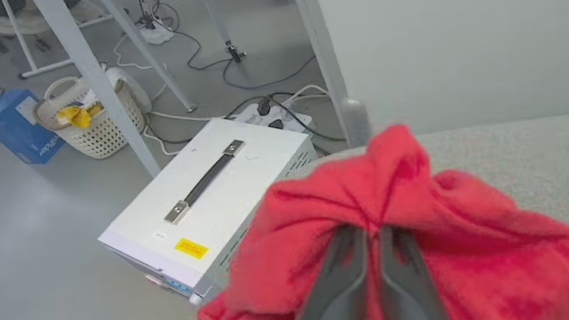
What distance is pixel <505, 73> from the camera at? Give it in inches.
It's 18.2 inches away.

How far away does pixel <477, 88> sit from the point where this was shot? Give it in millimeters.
The depth is 490 millimeters.

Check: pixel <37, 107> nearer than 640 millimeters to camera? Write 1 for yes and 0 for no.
0

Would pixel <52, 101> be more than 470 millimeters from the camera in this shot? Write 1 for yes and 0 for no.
1

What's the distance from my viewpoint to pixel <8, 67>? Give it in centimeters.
185.2 centimeters or so.

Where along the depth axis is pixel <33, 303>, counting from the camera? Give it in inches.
I'd say 33.9 inches.

